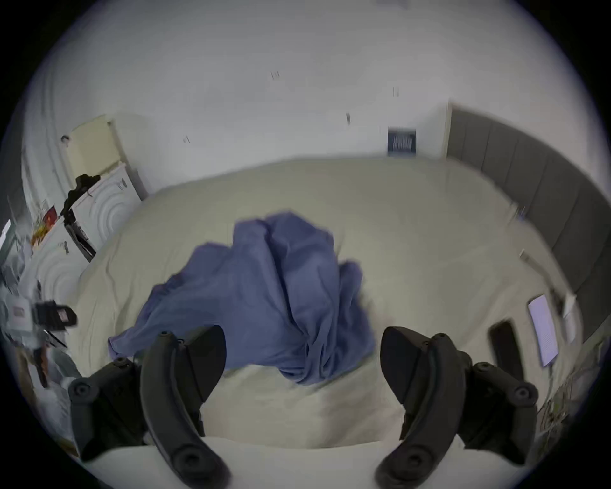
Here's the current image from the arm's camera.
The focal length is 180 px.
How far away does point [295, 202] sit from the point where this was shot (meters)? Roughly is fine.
0.53

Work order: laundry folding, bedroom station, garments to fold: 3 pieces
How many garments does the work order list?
3 pieces

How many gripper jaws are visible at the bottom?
Two

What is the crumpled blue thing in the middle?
It is a piece of blue fabric, possibly a garment.

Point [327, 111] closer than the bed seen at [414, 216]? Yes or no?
No

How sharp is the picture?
Somewhat soft and hazy

